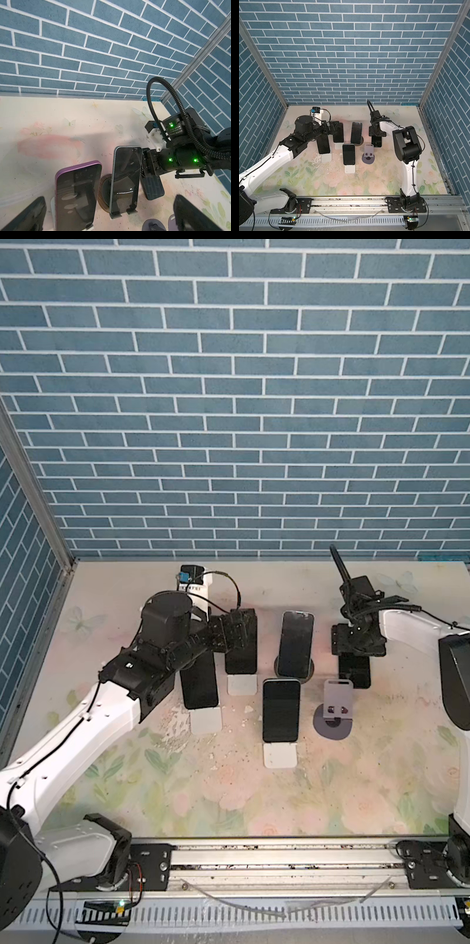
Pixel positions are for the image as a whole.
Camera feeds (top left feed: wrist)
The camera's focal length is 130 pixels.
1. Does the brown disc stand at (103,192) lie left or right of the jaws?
Left!
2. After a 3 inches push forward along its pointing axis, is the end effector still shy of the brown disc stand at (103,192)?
yes
